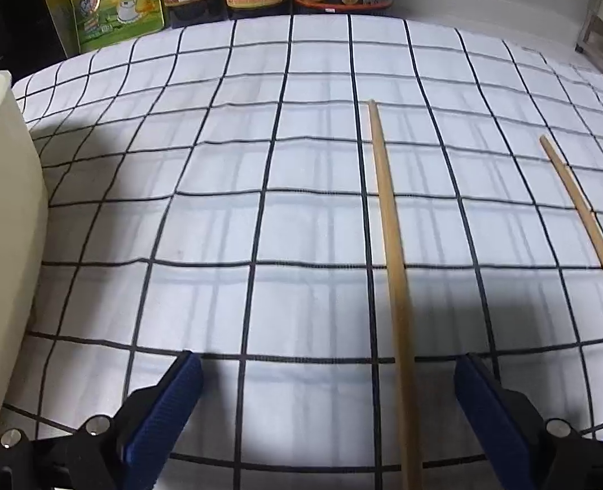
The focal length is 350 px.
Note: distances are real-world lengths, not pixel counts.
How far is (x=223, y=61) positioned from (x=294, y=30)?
61 mm

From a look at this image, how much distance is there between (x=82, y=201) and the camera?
0.171m

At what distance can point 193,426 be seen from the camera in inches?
4.14

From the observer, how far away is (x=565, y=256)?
0.438ft

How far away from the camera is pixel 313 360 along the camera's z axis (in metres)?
0.117

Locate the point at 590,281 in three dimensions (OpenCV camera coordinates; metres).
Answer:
(0.141, 0.016, 0.125)

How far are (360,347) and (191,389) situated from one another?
0.061m

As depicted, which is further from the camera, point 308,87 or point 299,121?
point 308,87

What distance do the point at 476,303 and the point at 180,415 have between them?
0.116 metres

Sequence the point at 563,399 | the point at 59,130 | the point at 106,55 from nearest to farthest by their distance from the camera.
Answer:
the point at 563,399 → the point at 59,130 → the point at 106,55

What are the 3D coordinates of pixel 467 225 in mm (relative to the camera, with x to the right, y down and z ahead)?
(76, -10, 146)

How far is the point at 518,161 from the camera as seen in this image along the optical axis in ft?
0.560

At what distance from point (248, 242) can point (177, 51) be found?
20.5cm

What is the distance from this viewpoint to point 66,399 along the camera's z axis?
0.109m

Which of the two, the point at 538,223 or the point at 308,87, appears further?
the point at 308,87

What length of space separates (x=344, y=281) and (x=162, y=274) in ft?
0.255

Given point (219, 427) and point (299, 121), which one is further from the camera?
point (299, 121)

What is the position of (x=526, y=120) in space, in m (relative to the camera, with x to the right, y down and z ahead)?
(0.155, -0.090, 0.193)

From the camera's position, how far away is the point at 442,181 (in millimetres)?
161

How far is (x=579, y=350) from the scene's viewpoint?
0.353 feet

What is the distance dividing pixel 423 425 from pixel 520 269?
0.270 ft

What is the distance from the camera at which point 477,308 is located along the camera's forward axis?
0.405ft

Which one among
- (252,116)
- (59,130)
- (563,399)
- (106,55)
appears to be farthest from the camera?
(106,55)
